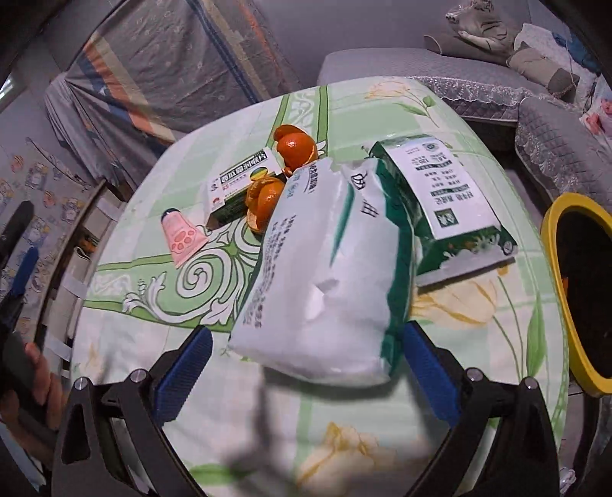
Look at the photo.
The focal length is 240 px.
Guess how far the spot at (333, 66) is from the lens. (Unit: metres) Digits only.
0.961
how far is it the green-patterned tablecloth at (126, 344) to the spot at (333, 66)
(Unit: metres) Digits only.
1.439
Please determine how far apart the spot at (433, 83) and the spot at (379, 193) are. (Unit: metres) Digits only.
0.958
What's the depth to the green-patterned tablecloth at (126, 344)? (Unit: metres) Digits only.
0.214
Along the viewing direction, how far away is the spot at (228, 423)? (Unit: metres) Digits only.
0.138
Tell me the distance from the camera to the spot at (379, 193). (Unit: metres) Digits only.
0.135
